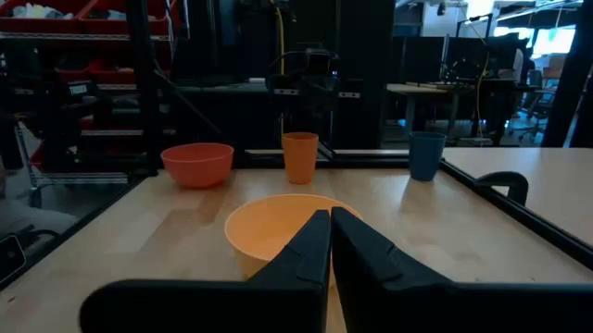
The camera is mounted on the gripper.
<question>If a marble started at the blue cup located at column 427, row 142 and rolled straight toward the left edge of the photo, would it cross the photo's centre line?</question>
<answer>yes</answer>
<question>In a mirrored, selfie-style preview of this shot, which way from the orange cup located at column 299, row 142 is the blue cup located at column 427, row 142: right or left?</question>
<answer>left</answer>
